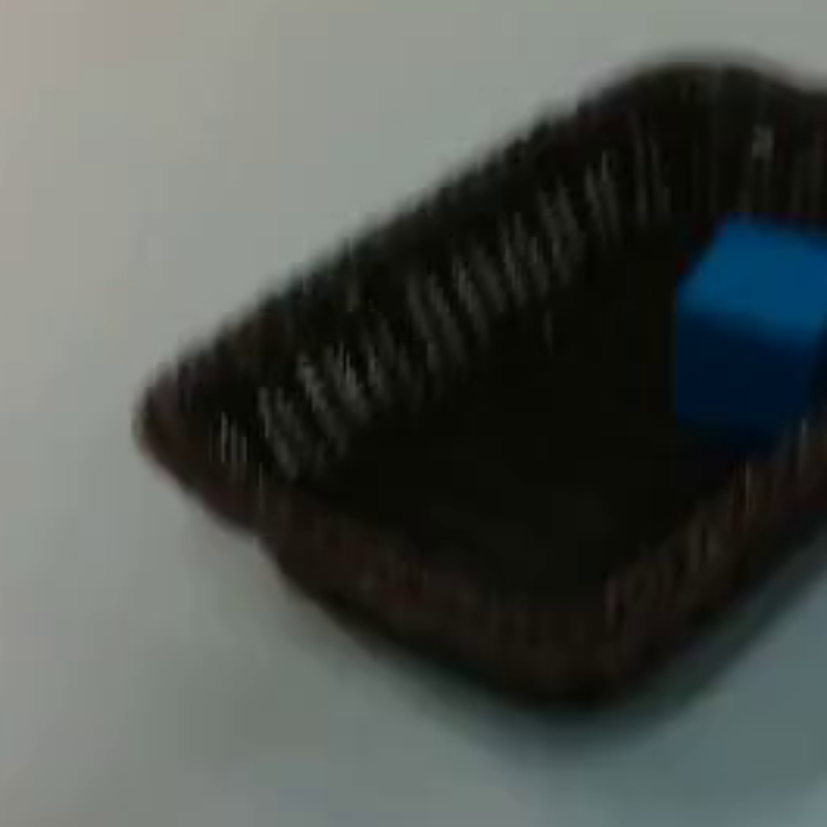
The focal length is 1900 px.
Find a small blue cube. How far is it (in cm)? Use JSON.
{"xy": [769, 313], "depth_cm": 60.8}
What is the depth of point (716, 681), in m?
0.576
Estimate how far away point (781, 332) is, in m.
0.605
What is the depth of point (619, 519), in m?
0.622
